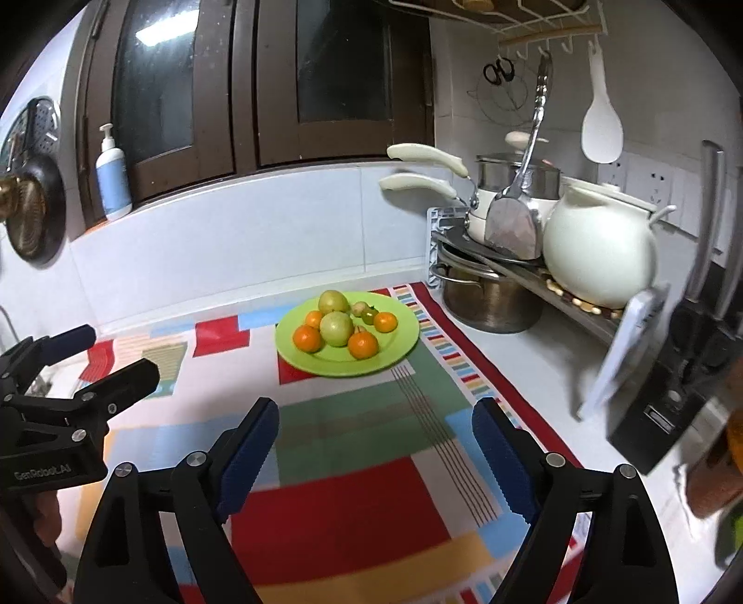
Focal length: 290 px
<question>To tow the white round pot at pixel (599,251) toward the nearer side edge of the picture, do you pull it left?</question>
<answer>no</answer>
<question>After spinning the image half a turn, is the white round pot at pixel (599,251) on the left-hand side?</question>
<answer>yes</answer>
